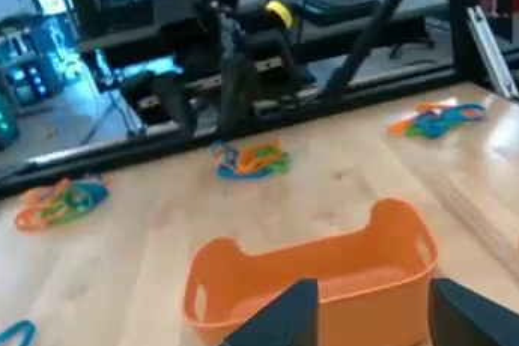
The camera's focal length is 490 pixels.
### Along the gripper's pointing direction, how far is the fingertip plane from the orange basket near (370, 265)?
9.3 inches

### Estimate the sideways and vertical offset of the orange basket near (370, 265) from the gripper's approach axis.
right: 0.7 inches, then down: 3.9 inches

